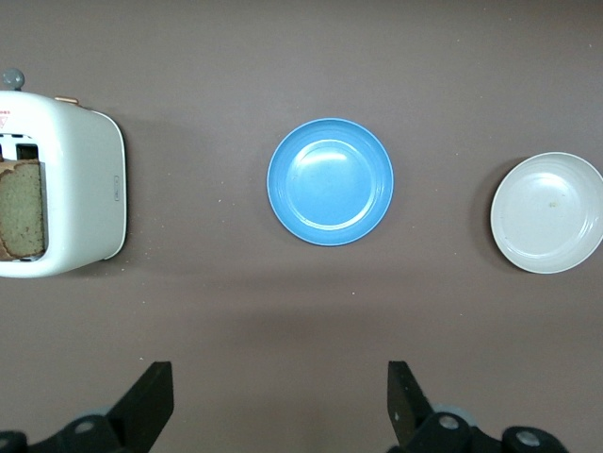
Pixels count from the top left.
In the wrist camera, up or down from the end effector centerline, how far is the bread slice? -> 5.1 cm up relative to the gripper axis.
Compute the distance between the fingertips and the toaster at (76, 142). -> Around 43.3 cm to the toaster.
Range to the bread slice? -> Approximately 40.1 cm.
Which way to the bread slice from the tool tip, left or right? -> For the bread slice, it's left.
